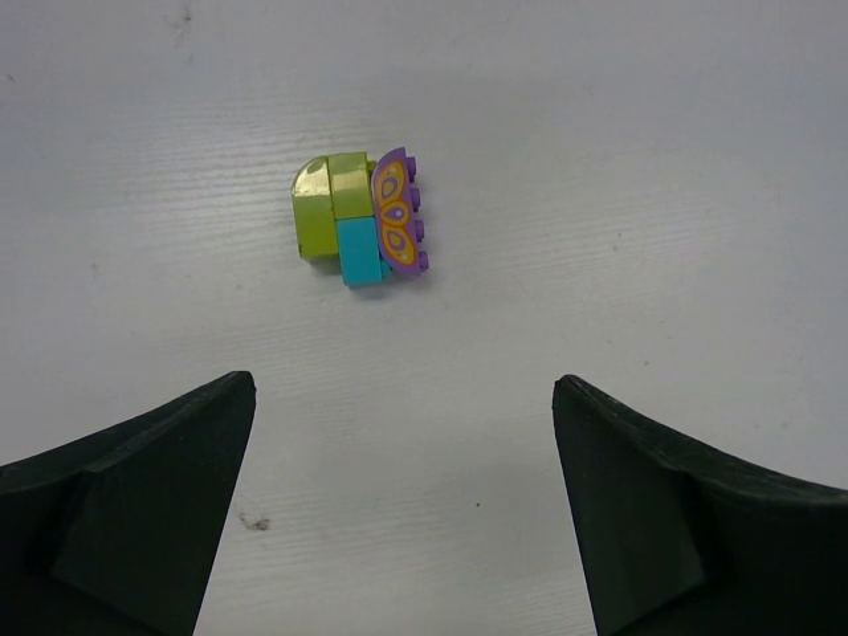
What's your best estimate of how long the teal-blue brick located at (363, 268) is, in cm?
3.2 centimetres
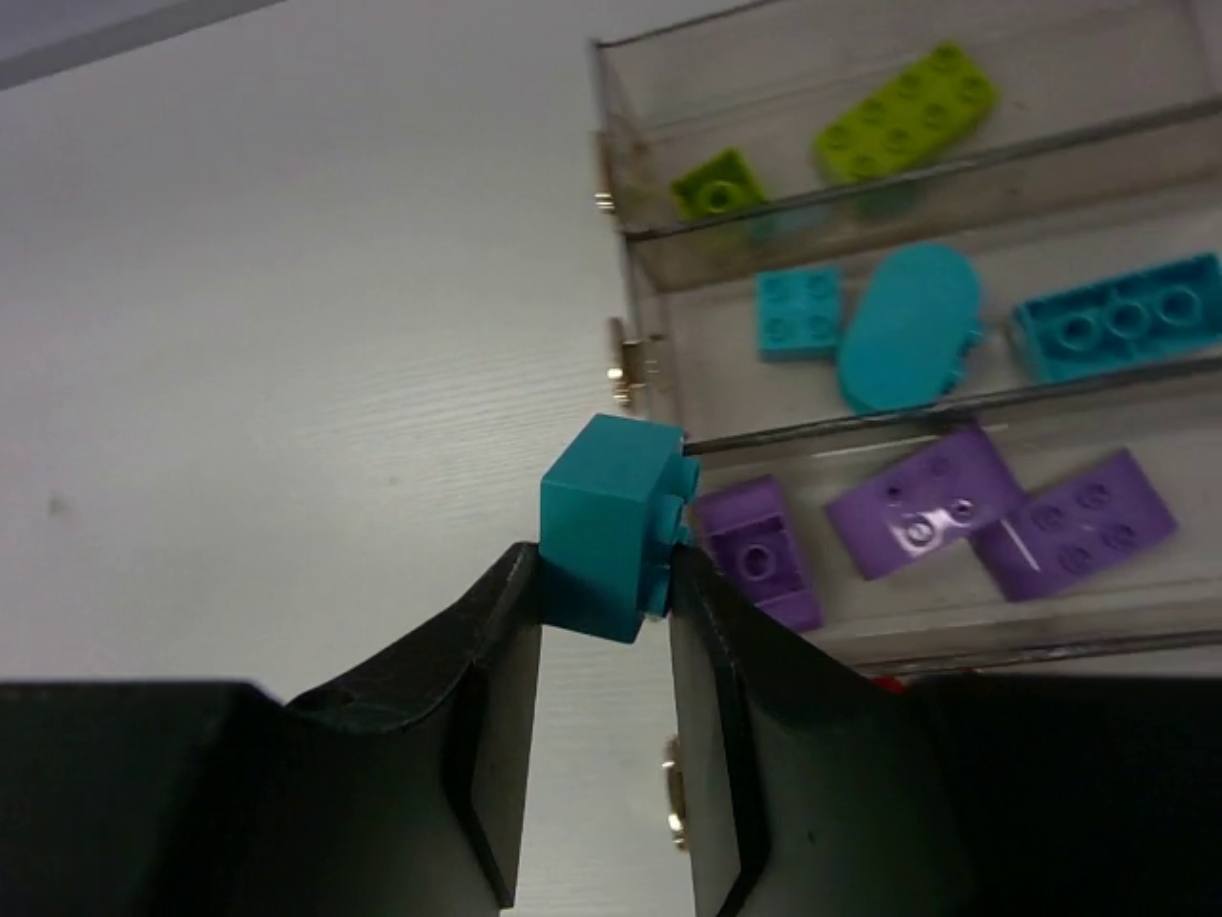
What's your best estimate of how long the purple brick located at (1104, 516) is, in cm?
6.1 centimetres
